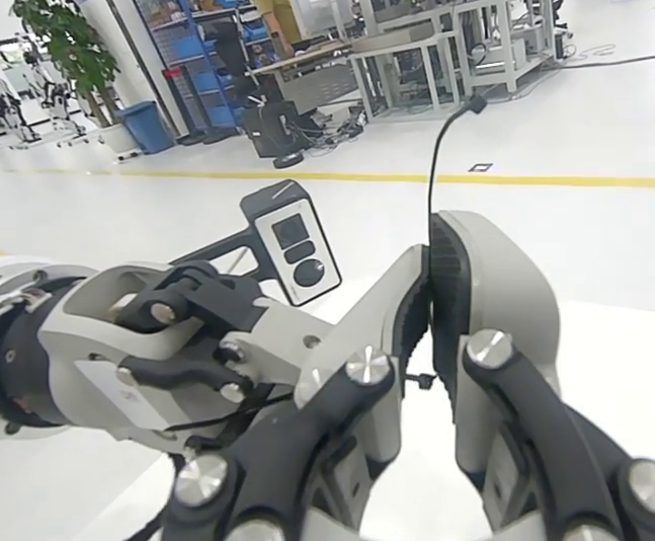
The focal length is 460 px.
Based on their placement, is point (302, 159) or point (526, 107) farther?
point (302, 159)

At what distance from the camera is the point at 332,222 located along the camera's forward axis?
250.2 cm

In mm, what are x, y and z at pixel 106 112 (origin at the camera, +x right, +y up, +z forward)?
(-2264, 1716, 5371)

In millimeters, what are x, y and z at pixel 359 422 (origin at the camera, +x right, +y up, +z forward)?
(7, -27, 83)

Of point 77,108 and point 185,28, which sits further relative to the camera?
point 77,108

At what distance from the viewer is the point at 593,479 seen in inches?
2.41

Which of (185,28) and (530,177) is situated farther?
(185,28)

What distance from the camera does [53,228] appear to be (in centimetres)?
381.4

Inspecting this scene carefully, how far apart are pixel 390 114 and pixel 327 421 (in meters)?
4.219

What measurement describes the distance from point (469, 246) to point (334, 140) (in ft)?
12.735

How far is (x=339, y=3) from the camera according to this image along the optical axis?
3901mm

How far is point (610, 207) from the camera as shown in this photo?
5.607 feet

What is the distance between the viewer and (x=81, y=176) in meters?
5.126

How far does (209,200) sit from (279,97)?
1146mm

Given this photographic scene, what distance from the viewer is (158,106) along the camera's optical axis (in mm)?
4970

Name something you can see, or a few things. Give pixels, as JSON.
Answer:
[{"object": "thin black zip tie", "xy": [431, 178]}]

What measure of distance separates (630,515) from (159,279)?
16.0 cm

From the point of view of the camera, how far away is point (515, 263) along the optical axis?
0.096 metres
